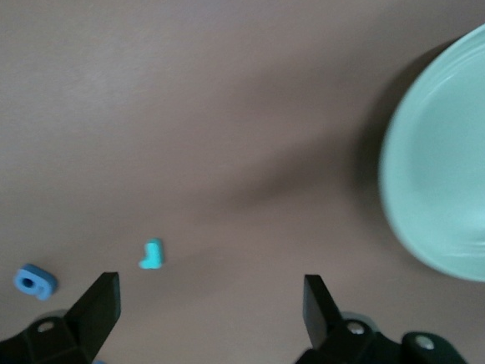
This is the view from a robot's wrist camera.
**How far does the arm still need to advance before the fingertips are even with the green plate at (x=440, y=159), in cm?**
8.5

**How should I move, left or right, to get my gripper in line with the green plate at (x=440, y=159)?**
right

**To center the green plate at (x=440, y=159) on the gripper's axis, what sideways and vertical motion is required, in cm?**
right 16.7, then up 5.5

